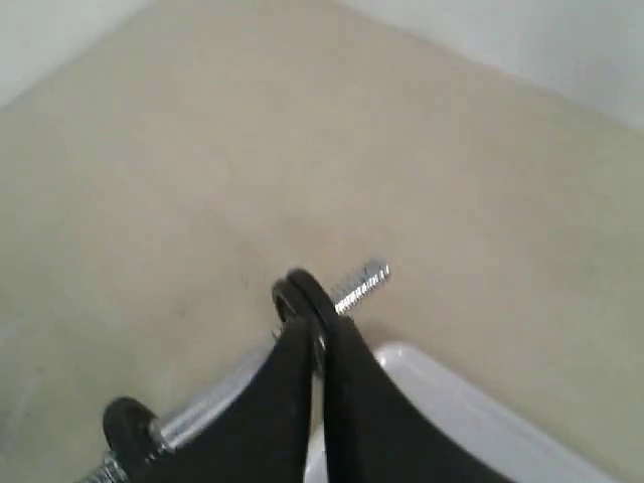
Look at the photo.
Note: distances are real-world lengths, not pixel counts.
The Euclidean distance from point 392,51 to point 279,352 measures 61.8 cm.
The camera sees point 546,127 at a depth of 52.9 cm.
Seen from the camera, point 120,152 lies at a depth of 68.0 cm.
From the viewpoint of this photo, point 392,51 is 65.5 cm away.
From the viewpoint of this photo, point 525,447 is 38.1 cm away.
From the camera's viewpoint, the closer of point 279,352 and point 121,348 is point 279,352.
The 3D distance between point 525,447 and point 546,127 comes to 32.0 cm.
